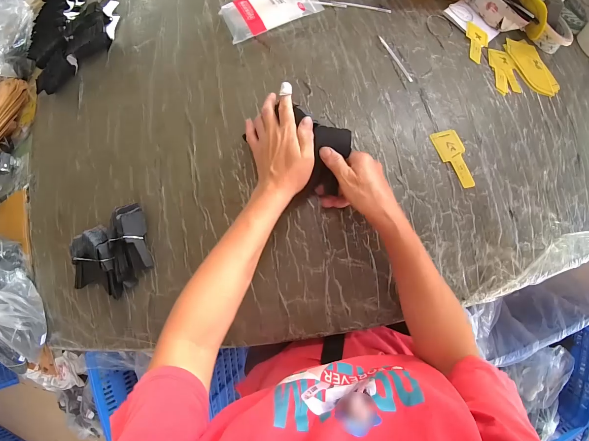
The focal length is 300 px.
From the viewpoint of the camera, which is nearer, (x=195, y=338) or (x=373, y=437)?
(x=373, y=437)

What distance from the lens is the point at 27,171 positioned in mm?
521

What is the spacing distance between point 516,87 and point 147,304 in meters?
0.749

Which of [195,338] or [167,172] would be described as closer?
[195,338]

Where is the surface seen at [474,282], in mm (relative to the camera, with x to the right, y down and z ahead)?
(268, 84, 381)

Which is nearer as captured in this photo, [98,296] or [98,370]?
[98,296]

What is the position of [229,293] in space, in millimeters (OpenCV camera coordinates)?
(-72, 82, 328)

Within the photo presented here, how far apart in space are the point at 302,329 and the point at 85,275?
0.386 m

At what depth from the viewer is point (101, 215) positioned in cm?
47.6

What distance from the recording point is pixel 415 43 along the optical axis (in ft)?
1.421

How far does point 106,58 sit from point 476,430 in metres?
0.855

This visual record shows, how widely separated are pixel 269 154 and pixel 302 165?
0.045m

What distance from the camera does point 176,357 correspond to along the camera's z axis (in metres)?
0.265

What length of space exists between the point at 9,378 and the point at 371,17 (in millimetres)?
2726

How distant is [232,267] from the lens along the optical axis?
0.329 m

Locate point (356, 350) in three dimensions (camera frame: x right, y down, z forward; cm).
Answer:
(9.4, 18.6, 40.5)

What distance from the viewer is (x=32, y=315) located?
42.6cm

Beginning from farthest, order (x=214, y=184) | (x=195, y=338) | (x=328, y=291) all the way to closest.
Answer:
(x=214, y=184) → (x=328, y=291) → (x=195, y=338)

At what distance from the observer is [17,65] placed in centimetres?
53.9

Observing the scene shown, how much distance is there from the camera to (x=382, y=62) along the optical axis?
0.440m

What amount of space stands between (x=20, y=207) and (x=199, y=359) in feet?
2.081

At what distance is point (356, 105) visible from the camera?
0.439 meters

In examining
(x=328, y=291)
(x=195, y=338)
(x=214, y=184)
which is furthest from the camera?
(x=214, y=184)
